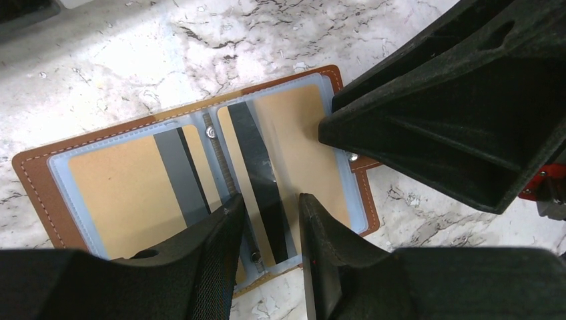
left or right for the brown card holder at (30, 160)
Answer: left
